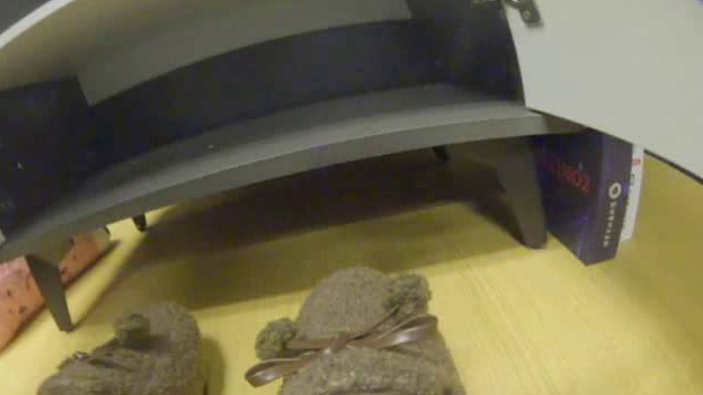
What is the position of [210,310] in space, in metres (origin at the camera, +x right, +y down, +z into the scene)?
(-0.118, 0.105, 0.267)

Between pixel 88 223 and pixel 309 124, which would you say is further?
pixel 309 124

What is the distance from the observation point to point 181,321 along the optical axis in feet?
0.63

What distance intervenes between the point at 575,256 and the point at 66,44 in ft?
1.70

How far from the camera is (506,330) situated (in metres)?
0.20

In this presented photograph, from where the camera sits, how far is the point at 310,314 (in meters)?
0.16

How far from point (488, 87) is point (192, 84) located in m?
0.37

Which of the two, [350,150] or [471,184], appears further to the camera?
[471,184]

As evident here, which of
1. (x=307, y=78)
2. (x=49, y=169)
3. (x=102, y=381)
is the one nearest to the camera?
(x=102, y=381)

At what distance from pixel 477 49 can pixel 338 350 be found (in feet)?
1.08

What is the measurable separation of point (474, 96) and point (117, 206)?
307 mm

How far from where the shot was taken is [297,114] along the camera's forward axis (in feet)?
1.21

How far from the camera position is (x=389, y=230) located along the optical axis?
340 mm

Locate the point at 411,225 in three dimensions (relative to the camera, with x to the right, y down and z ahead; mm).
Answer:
(58, 29, 341)

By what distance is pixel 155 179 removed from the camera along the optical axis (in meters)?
0.24

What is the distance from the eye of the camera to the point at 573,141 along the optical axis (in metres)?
0.23

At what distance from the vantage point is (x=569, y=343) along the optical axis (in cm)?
17.8

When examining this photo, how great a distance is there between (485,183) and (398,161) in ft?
0.49

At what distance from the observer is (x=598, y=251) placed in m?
0.23

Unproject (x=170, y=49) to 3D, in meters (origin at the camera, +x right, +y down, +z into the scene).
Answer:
(-0.231, -0.250, 0.414)

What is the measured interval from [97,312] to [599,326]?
0.46 meters

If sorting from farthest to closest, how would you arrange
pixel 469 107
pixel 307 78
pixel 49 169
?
pixel 307 78 → pixel 49 169 → pixel 469 107
